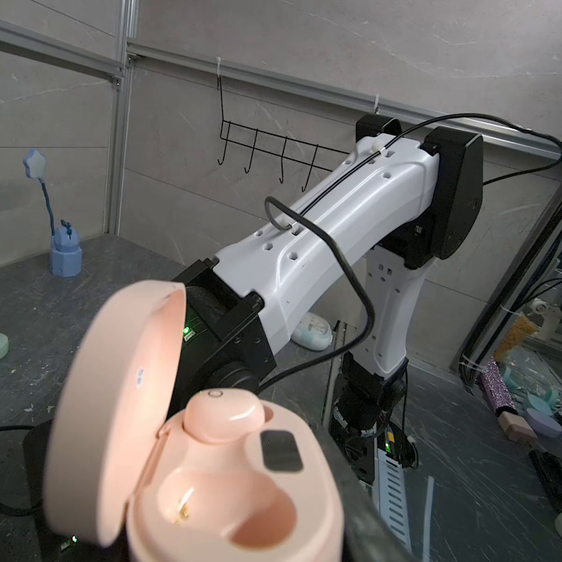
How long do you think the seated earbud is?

0.8 inches

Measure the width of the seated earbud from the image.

0.6 inches

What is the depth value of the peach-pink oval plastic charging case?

2.4 inches

